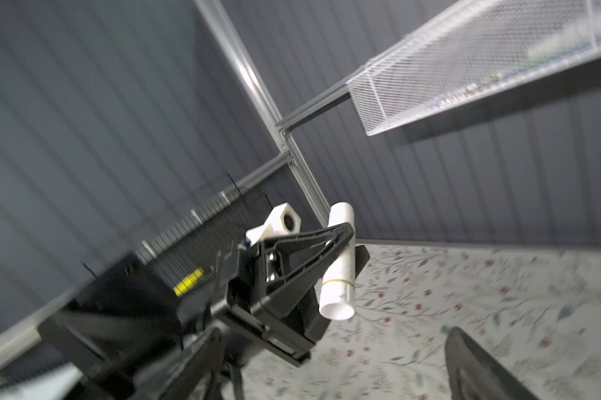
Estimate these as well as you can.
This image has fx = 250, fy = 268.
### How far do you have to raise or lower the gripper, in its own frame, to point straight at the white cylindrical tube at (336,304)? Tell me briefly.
Shift 4.6 cm down.

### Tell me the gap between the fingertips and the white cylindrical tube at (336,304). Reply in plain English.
Straight-line range from the fingertips to the white cylindrical tube at (336,304): 7.3 cm.

